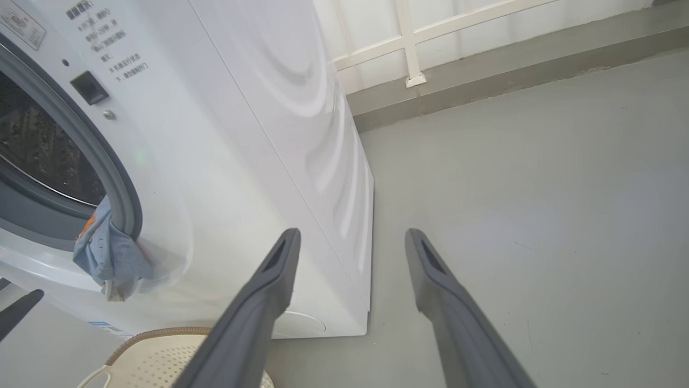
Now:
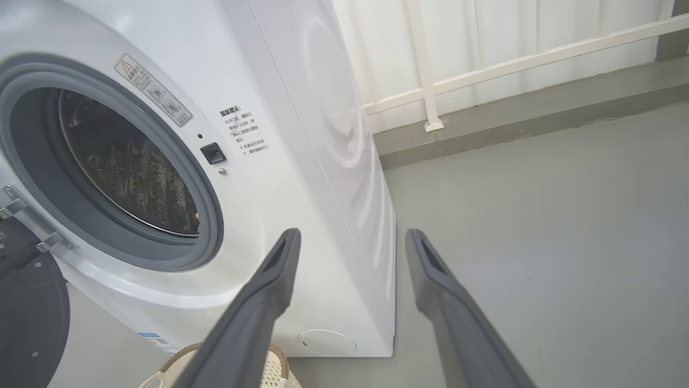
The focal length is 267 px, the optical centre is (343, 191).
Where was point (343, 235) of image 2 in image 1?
[292, 199]
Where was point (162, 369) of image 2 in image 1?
[108, 362]
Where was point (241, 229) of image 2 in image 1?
[159, 197]
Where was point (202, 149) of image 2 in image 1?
[73, 82]
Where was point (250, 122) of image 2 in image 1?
[111, 25]
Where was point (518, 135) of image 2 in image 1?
[506, 88]
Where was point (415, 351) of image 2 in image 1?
[392, 327]
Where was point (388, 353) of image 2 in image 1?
[362, 332]
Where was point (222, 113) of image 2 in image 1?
[69, 14]
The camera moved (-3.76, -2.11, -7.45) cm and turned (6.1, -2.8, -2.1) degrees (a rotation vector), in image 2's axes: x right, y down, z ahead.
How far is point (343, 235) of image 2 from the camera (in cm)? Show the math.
Same point in image 1: (292, 199)
Lens distortion: small
Corrected for the turn = (292, 199) rotated by (-6.1, 2.8, 2.1) degrees = (304, 226)
Shift in x = 304 − 343 = -39 px
Pixels from centre = 304 − 343 = -39 px
Depth = (focal length × move right − pixels from centre × move ahead) / shift = (267 × (-3.76) − (-39) × (-7.45)) / (-39) = (-1003.92 − 290.55) / (-39) = -1294.47 / (-39) = 33.2 cm
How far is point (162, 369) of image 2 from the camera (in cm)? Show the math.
Same point in image 1: (108, 362)
Lens distortion: too large to triangulate
Depth ≈ 45.6 cm
